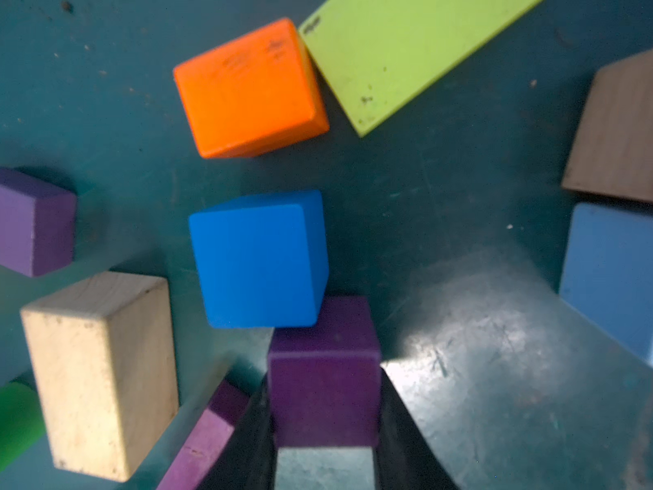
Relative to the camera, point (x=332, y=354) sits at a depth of 7 cm.
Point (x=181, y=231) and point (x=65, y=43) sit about 7 cm from each other.
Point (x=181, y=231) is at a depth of 10 cm.
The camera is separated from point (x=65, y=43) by 9 cm.
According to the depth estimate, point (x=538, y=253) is 9 cm from the camera.
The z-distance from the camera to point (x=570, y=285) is 8 cm.
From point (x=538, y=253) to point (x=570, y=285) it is 1 cm.
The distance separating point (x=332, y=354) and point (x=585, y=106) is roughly 9 cm.
